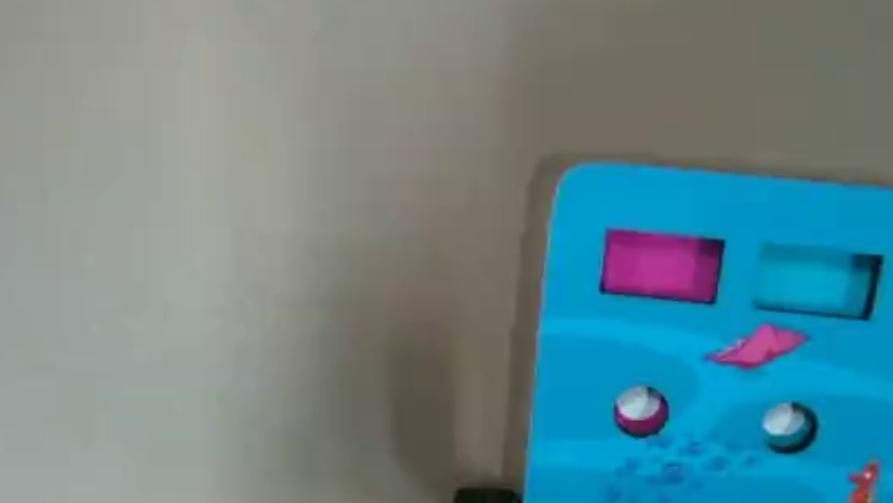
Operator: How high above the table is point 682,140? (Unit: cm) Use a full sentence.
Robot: Relative to the table, the height of point 682,140 is 0.0 cm.
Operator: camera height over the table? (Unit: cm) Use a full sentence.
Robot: The lens's height over the table is 14.2 cm.
